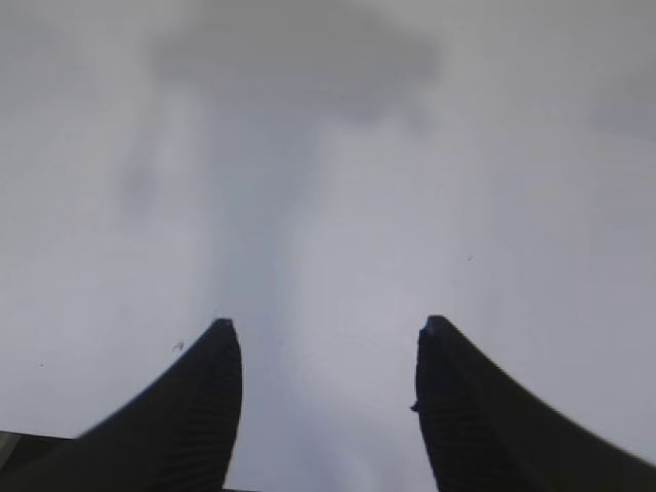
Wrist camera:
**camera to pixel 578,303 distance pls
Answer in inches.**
12.3 in

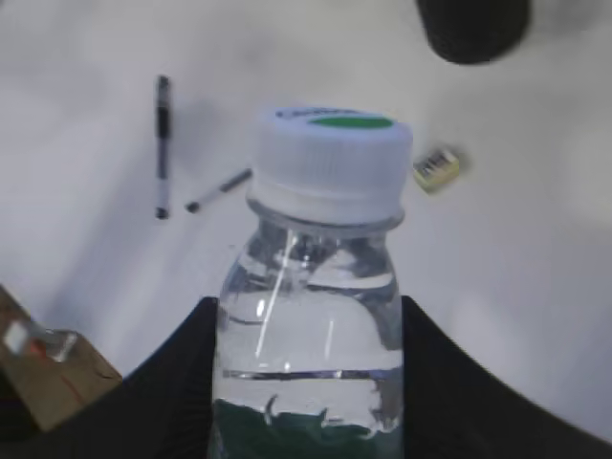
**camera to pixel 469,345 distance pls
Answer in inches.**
12.1 in

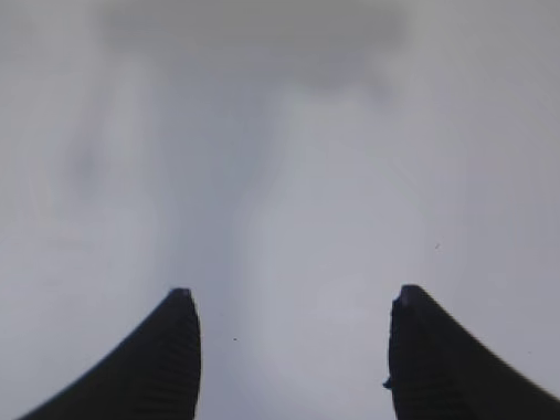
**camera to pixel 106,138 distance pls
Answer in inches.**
12.5 in

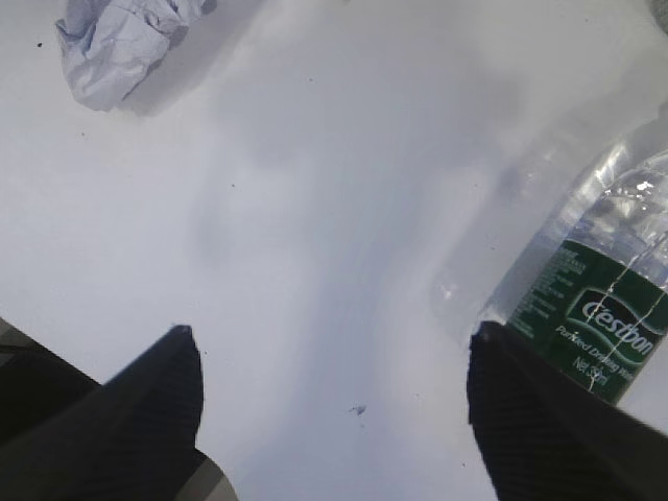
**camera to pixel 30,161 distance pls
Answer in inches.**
11.6 in

